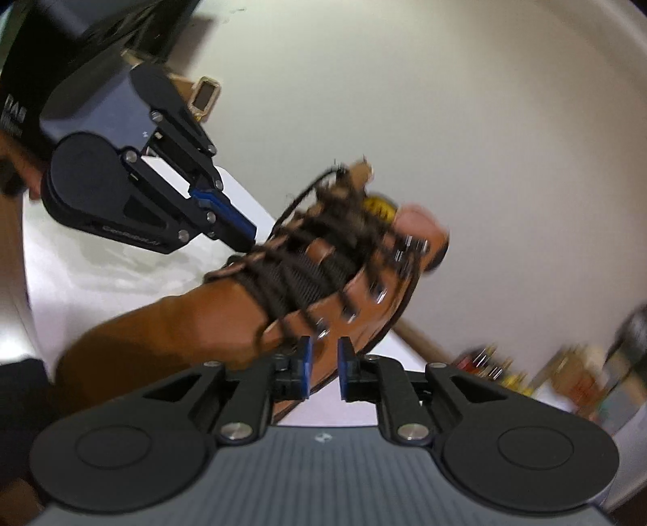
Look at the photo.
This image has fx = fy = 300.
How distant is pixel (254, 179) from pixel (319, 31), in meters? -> 1.07 m
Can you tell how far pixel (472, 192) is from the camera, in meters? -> 1.46 m
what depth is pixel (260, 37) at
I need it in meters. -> 1.48 m
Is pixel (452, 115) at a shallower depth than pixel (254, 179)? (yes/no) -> Yes
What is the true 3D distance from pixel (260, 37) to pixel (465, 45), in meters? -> 1.28 m
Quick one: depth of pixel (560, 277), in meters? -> 1.41 m
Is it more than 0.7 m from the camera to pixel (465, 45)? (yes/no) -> Yes
